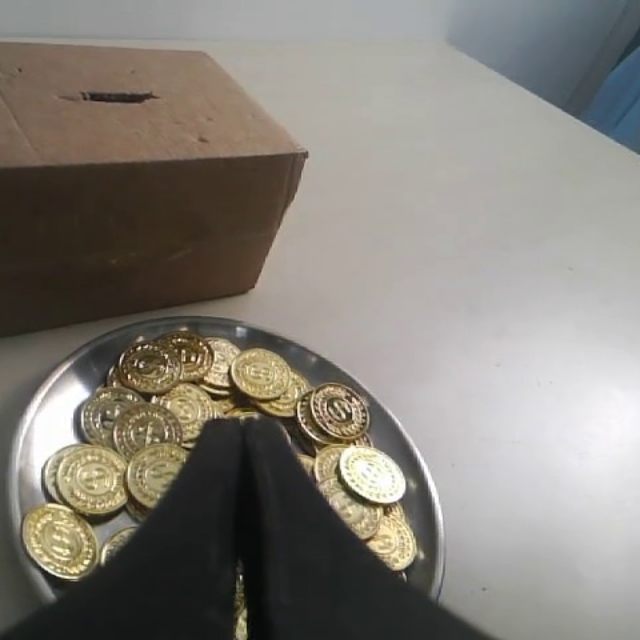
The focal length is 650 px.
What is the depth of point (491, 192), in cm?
64.8
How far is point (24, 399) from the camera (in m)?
0.318
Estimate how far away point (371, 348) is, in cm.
41.8
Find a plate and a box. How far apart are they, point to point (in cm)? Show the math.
Plate: pixel (47, 427), depth ≈ 29.8 cm
Box: pixel (76, 183), depth ≈ 30.3 cm
Offset in the image plane ≈ 11.2 cm
Depth offset = 30.3 − 29.8 = 0.5 cm
Distance = √(offset in the image plane² + depth offset²) = √(11.2² + 0.5²) = 11.2 cm
